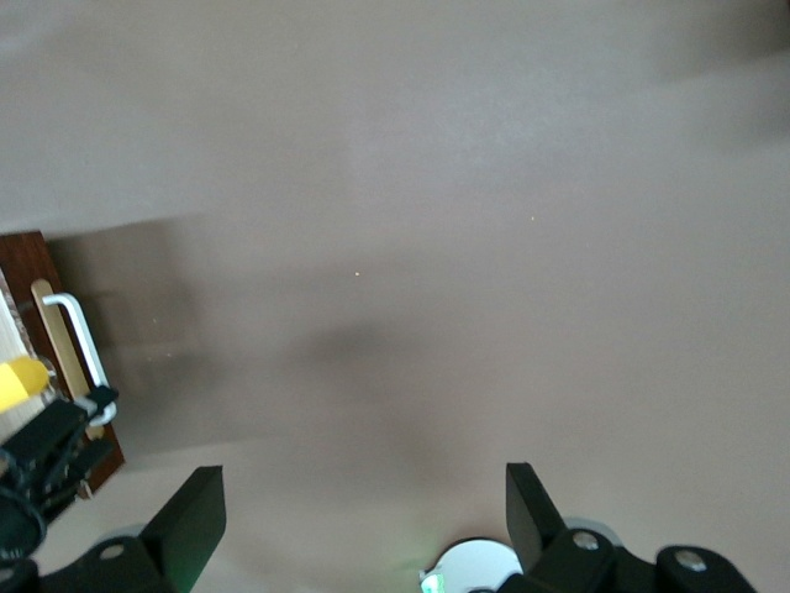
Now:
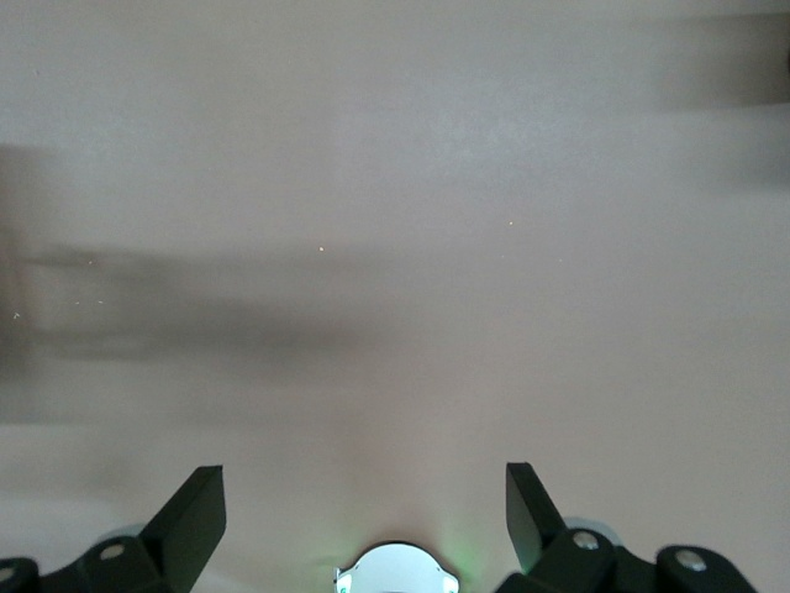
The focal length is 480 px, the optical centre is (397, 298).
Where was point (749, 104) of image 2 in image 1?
[755, 57]
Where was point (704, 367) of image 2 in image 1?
[753, 326]
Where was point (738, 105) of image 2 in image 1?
[744, 61]
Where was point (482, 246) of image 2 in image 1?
[508, 245]
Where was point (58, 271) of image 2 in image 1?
[128, 332]
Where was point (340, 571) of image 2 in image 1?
[424, 572]
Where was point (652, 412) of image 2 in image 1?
[707, 378]
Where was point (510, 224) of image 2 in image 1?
[532, 219]
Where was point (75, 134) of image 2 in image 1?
[124, 208]
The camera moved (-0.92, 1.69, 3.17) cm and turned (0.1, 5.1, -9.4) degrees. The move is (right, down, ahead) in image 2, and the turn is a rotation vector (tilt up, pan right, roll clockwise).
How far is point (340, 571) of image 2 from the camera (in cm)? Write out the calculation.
Match in image 1: (424, 572)
Lens distortion: small
Corrected for the turn = (424, 572) rotated by (-0.1, -5.1, 9.4) degrees = (336, 571)
Parallax in x = 336 − 340 = -4 px, too small to triangulate
Depth ≈ 74.7 cm
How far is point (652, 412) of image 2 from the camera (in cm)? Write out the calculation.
Match in image 1: (707, 378)
Lens distortion: small
Corrected for the turn = (707, 378) rotated by (-0.1, -5.1, 9.4) degrees = (634, 419)
Parallax in x = 634 − 652 = -18 px
Pixels from centre = 634 − 397 = 237 px
Depth = (focal length × move right − pixels from centre × move ahead) ÷ parallax = (480 × (-0.92) − 237 × 3.17) ÷ (-18) = (-441.6 − 751.29) ÷ (-18) = -1192.89 ÷ (-18) = 66.3 cm
